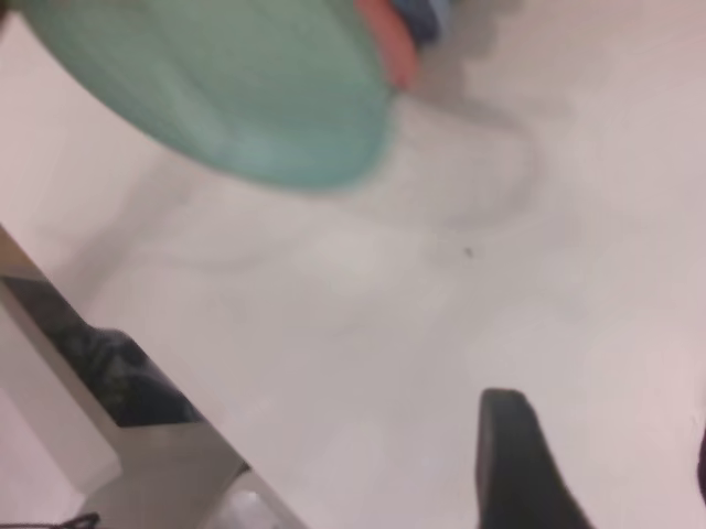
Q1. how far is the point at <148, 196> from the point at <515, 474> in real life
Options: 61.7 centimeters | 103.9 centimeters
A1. 61.7 centimeters

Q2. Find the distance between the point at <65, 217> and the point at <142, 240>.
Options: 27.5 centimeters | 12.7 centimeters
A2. 12.7 centimeters

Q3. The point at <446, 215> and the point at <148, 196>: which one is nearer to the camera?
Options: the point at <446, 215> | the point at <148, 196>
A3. the point at <446, 215>

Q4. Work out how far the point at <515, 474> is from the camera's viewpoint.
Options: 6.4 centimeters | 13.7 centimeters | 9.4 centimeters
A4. 9.4 centimeters

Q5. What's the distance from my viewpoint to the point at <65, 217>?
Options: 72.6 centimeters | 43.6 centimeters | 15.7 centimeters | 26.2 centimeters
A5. 72.6 centimeters

